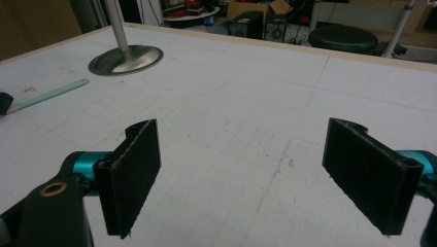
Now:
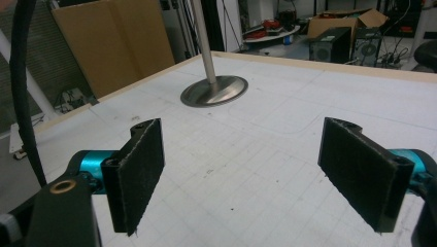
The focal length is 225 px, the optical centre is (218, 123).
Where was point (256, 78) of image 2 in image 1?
[172, 48]
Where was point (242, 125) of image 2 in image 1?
[157, 90]
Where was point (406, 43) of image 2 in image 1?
[305, 31]
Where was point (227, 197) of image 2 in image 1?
hidden
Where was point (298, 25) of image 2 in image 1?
[218, 6]
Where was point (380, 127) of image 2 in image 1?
[275, 86]
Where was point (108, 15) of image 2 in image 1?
out of view
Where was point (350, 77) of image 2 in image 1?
[255, 48]
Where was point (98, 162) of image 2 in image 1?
on the gripper
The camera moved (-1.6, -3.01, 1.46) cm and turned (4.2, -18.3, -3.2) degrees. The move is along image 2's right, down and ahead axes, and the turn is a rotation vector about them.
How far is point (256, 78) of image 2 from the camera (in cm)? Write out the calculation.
Match in image 1: (172, 48)
Lens distortion: small
With the camera's turn undone = (172, 48) rotated by (-4.2, 18.3, 3.2) degrees = (248, 66)
Shift in y = 66 - 78 = -12 px
Pixels from centre = 66 - 123 = -57 px
Depth = (focal length * move down - pixels from centre * move ahead) / shift = (225 * (-3.01) - (-57) * 1.46) / (-12) = (-677.25 - (-83.22)) / (-12) = -594.03 / (-12) = 49.5 cm
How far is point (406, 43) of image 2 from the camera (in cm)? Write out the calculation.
Match in image 1: (305, 31)
Lens distortion: small
With the camera's turn undone = (305, 31) rotated by (-4.2, 18.3, 3.2) degrees = (405, 41)
Shift in y = 41 - 43 = -2 px, too small to triangulate
Estimated depth ≈ 200.7 cm
